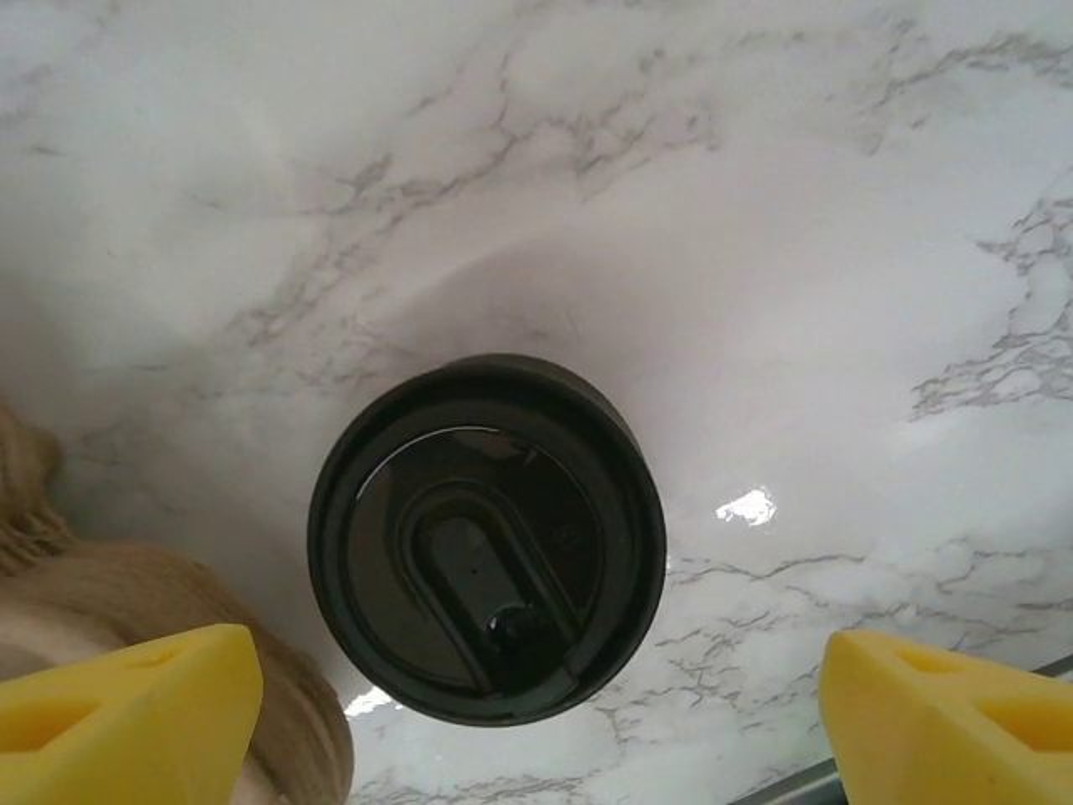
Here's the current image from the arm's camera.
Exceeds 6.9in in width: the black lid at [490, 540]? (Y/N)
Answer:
N
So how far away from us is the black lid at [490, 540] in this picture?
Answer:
Estimated at 162mm.
